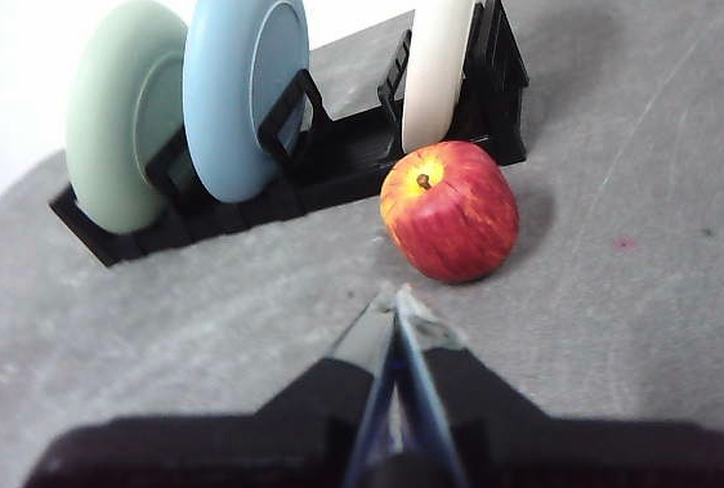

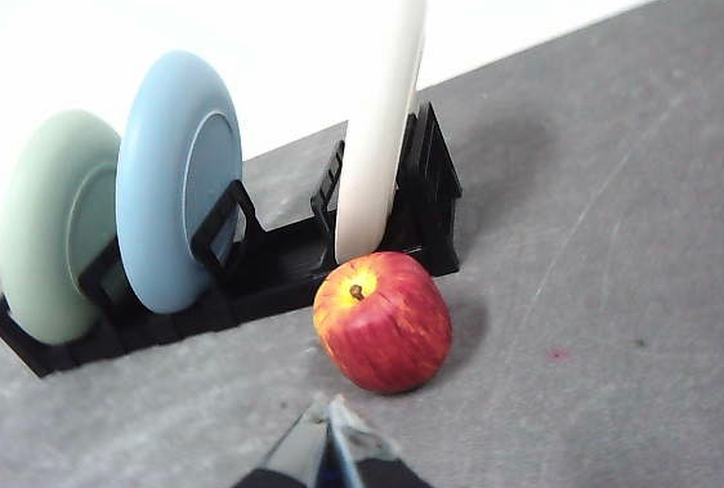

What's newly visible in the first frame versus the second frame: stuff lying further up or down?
down
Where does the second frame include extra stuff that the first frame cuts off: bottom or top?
top
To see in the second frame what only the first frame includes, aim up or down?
down
